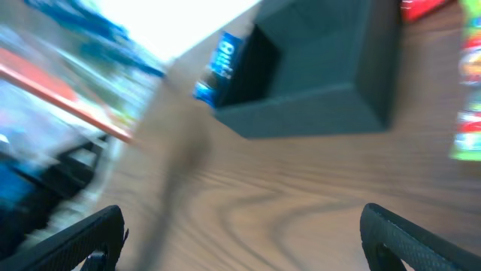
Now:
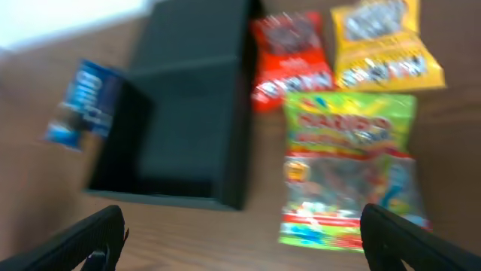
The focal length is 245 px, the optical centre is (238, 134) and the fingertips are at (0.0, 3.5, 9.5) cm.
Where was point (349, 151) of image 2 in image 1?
out of view
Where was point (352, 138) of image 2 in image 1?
out of view
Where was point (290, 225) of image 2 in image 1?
[471, 136]
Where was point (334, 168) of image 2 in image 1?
out of view
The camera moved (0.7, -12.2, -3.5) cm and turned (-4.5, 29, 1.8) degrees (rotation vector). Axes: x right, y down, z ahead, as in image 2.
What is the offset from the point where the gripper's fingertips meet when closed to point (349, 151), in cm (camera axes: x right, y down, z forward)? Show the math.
Match in image 1: out of view, so can't triangulate
Estimated depth ~ 27.6 cm
Right of the camera ~ 12.7 cm
Down from the camera ~ 2.0 cm
Offset = (right, down, depth) - fingertips = (12.7, 2.0, 27.6) - (0.0, 3.5, 9.5) = (12.7, -1.5, 18.1) cm
Would the fingertips close on that exact spot? no
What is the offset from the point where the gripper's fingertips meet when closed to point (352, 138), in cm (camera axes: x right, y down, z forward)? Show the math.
Match in image 1: out of view, so can't triangulate
Estimated depth ~ 28.2 cm
Right of the camera ~ 13.3 cm
Down from the camera ~ 0.5 cm
Offset = (right, down, depth) - fingertips = (13.3, 0.5, 28.2) - (0.0, 3.5, 9.5) = (13.3, -3.0, 18.7) cm
Would the fingertips close on that exact spot? no
